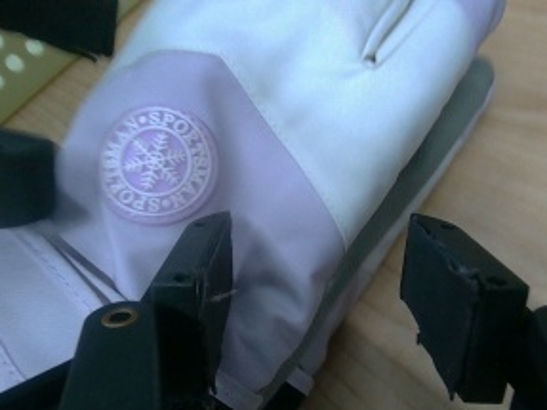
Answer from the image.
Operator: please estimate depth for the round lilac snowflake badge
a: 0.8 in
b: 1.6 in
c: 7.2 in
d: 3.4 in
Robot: d
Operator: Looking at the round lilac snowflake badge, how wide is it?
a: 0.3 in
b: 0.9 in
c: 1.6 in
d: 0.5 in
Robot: b
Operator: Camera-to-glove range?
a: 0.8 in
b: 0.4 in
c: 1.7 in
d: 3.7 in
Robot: d
